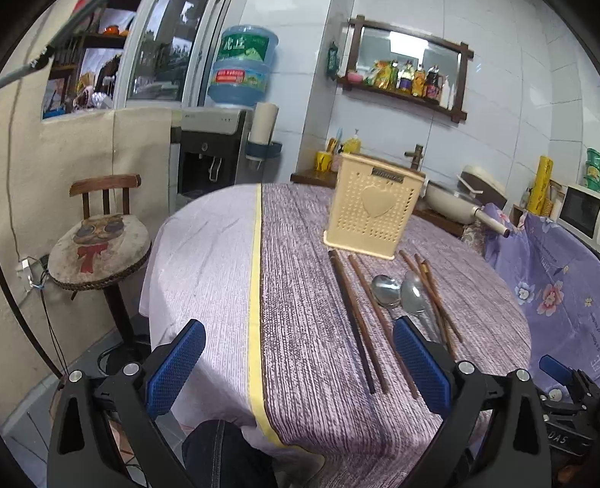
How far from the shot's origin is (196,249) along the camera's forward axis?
12.15 inches

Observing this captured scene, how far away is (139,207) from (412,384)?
1.05m

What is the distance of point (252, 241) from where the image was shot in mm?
359

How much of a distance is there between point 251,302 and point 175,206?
3.208 ft

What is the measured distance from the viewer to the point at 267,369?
16.9 centimetres

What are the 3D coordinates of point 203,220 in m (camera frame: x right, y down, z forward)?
(-0.173, -0.044, 0.392)

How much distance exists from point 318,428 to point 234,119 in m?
0.90

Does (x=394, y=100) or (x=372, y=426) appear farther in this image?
(x=394, y=100)

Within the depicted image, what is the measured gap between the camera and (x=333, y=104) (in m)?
1.21

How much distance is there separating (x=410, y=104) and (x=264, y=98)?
818 mm

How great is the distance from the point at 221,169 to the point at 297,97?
0.48 metres

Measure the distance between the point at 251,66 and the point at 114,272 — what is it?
88.4 centimetres

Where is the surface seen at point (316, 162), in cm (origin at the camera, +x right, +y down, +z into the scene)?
(9.1, -44.9, 123.2)

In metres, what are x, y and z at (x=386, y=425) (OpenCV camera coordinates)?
(0.068, 0.140, 0.131)

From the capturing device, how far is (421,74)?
90.1cm

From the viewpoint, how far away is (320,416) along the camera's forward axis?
5.37 inches

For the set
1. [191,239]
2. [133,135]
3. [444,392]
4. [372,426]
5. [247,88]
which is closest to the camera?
[444,392]

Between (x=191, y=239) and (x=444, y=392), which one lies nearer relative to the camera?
(x=444, y=392)

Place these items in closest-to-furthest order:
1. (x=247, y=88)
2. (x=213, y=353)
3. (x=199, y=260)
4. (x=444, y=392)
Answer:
(x=444, y=392) < (x=213, y=353) < (x=199, y=260) < (x=247, y=88)

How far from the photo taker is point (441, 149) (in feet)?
3.59

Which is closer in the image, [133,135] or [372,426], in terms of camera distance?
[372,426]

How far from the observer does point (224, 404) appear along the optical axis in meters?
0.16

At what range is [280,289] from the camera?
0.884 feet
